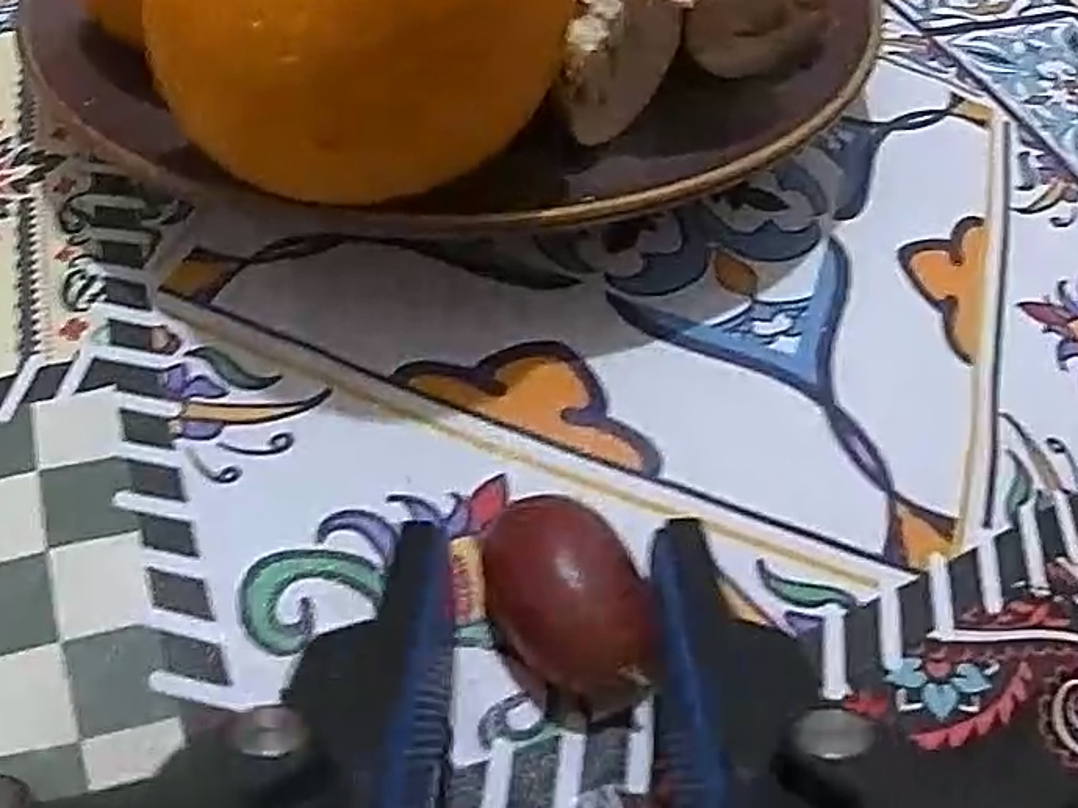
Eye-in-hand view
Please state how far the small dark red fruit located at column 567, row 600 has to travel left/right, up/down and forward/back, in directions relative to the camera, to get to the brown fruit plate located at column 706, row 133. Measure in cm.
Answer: 2.7 centimeters right / 6.9 centimeters up / 6.2 centimeters forward
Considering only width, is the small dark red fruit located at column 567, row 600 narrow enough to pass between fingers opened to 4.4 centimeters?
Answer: Yes
